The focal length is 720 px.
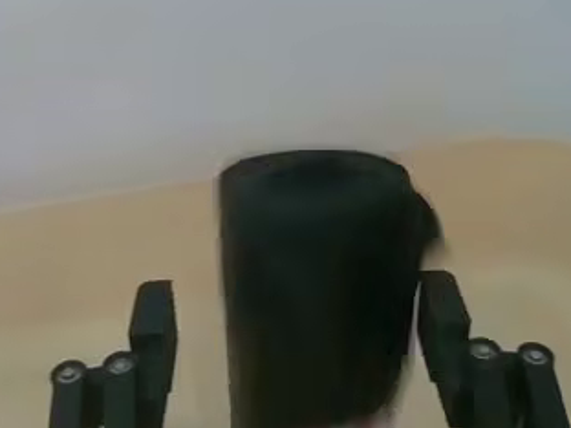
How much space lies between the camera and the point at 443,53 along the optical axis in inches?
13.83

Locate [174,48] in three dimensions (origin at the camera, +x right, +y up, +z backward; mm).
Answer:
(-53, 79, -336)

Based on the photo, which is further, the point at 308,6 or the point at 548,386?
the point at 308,6

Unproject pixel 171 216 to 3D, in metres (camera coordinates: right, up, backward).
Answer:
(-0.053, -0.001, -0.334)

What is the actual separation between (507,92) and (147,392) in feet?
0.923

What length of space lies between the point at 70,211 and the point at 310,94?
5.15 inches

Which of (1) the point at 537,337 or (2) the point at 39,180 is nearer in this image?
(1) the point at 537,337

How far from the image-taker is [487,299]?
0.354 m

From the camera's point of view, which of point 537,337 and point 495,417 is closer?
point 495,417

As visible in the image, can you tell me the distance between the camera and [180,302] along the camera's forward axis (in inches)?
14.18

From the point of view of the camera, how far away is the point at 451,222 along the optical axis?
362 mm

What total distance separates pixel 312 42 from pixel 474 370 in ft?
0.732

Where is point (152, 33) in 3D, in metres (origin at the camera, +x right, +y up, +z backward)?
(-0.062, 0.084, -0.328)

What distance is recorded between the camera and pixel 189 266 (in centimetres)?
35.1

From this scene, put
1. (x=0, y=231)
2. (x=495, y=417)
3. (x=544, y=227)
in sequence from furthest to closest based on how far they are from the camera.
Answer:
(x=544, y=227) → (x=0, y=231) → (x=495, y=417)

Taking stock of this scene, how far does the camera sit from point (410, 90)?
0.365m

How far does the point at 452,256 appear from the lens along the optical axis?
36.9 centimetres

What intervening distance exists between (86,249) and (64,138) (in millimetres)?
65

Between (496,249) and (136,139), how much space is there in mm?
191

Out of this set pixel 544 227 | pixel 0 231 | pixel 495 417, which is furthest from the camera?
pixel 544 227

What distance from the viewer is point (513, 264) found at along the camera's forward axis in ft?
1.180

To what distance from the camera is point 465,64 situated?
35.7 centimetres

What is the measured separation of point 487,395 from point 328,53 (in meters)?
0.231
